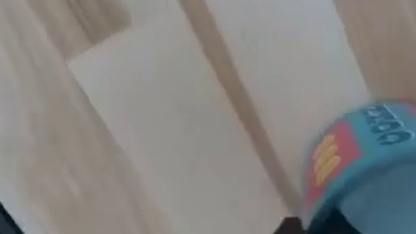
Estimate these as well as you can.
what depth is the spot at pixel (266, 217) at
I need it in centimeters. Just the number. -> 15.1
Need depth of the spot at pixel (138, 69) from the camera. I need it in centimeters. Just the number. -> 14.9
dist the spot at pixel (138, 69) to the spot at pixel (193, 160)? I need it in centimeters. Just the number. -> 3.5
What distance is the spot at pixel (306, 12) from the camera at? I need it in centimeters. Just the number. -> 13.3
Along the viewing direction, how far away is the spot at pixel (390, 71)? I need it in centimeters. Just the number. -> 13.1
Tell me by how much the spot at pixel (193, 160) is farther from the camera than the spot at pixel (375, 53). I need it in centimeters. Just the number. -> 2.1
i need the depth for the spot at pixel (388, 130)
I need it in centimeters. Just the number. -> 10.8
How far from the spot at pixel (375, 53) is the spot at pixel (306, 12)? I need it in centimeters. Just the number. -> 2.5
